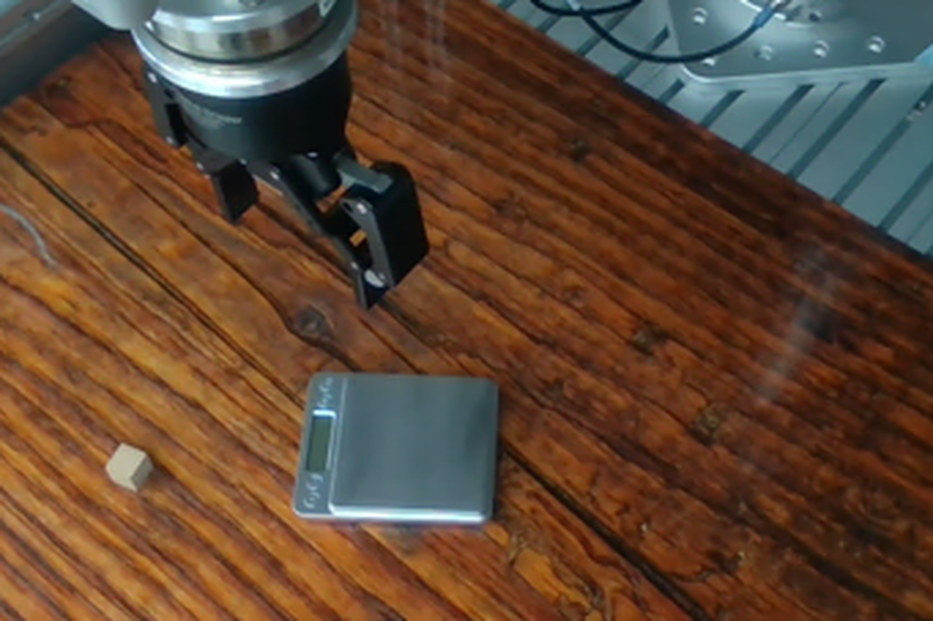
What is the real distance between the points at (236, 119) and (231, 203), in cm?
14.4
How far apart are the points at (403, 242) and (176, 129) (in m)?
0.130
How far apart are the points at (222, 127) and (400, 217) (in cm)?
8.6
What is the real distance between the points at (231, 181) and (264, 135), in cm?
12.7
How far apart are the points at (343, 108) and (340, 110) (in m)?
0.002
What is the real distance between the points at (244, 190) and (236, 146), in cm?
12.9
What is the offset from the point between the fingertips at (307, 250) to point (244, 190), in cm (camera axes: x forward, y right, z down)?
0.3, -3.3, -3.1
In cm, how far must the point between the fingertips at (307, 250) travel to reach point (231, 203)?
4.6
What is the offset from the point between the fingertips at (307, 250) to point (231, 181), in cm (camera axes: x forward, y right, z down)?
-1.0, -3.7, -3.4
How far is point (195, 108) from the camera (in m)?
0.515
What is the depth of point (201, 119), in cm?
51.9
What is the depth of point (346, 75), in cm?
53.3
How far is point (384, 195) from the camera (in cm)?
54.3
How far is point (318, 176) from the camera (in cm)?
55.1
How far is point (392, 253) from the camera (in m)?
0.567
